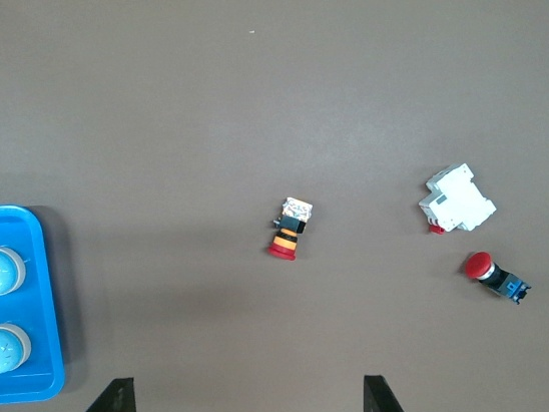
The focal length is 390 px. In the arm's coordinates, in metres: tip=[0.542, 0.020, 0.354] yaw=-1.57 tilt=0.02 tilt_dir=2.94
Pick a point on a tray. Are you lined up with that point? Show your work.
Tray: at (47, 301)
Where the gripper would land: (265, 249)
Error right in the picture ≈ -0.279 m
Error up in the picture ≈ -0.056 m
Picture right, in the arm's axes = (cos(yaw), sin(yaw)) = (cos(-1.57), sin(-1.57)) = (0.001, -1.000)
Picture up, in the arm's axes = (-sin(yaw), cos(yaw)) = (1.000, 0.001)
Move = error right × picture right + error up × picture up = -0.279 × (0.001, -1.000) + (-0.056) × (1.000, 0.001) = (-0.056, 0.279) m
Goal = tip + move = (0.542, 0.020) + (-0.056, 0.279) = (0.486, 0.299) m
Length of the move = √((-0.056)² + 0.279²) = 0.285 m
Lined up (within 0.02 m)? 0.285 ≥ 0.02, so no
